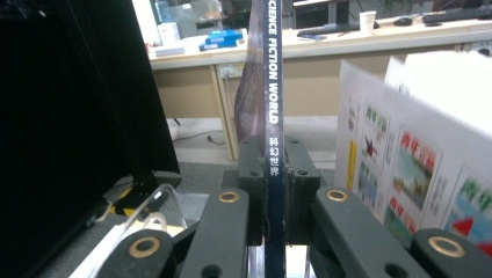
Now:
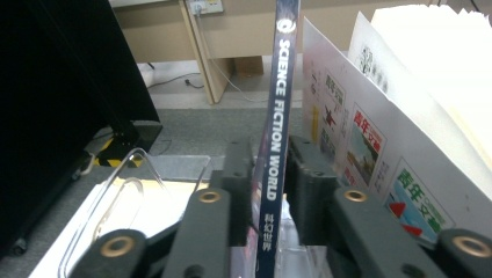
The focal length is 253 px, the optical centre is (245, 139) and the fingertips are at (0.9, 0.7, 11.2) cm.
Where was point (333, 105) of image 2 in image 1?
[375, 134]
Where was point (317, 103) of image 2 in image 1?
[355, 138]
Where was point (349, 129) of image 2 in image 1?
[395, 153]
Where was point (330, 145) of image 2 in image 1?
[370, 177]
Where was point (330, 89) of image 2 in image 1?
[371, 119]
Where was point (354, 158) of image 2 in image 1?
[402, 182]
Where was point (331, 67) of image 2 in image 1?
[372, 97]
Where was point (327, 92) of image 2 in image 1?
[368, 122]
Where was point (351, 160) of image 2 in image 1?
[398, 186]
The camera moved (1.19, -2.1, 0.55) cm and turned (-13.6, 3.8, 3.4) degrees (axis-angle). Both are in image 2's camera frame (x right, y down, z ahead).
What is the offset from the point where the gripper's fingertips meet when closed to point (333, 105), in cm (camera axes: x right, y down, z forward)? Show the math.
Same point in image 1: (375, 134)
Lens distortion: small
With the camera's turn undone = (375, 134) rotated by (13.6, -3.8, -3.4) degrees = (356, 66)
Parallax in y = 66 − 105 = -39 px
Pixels from centre = 66 − 139 = -73 px
Depth = (focal length × move down − pixels from centre × move ahead) / parallax = (253 × (-2.1) − (-73) × 0.55) / (-39) = (-531.3 − (-40.15)) / (-39) = -491.15 / (-39) = 12.6 cm
Right of the camera = (x − centre x) × depth / focal length = (333 − 245) × 12.6 / 253 = 4.4 cm
Down from the camera = (y − centre y) × depth / focal length = (105 − 139) × 12.6 / 253 = -1.7 cm
From the fingertips = (right, down, depth) − fingertips = (4.4, -1.7, 12.6) − (0.9, 0.7, 11.2) = (3.5, -2.4, 1.4) cm
Between the fingers? no
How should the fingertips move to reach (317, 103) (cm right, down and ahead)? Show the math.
Same point in image 1: (355, 138)
Lens distortion: small
With the camera's turn undone = (355, 138) rotated by (13.6, -3.8, -3.4) degrees = (337, 71)
Parallax in y = 71 − 103 = -32 px
Pixels from centre = 71 − 139 = -68 px
Depth = (focal length × move down − pixels from centre × move ahead) / parallax = (253 × (-2.1) − (-68) × 0.55) / (-32) = (-531.3 − (-37.4)) / (-32) = -493.9 / (-32) = 15.4 cm
Right of the camera = (x − centre x) × depth / focal length = (317 − 245) × 15.4 / 253 = 4.4 cm
Down from the camera = (y − centre y) × depth / focal length = (103 − 139) × 15.4 / 253 = -2.2 cm
From the fingertips = (right, down, depth) − fingertips = (4.4, -2.2, 15.4) − (0.9, 0.7, 11.2) = (3.5, -2.9, 4.2) cm
Between the fingers? no
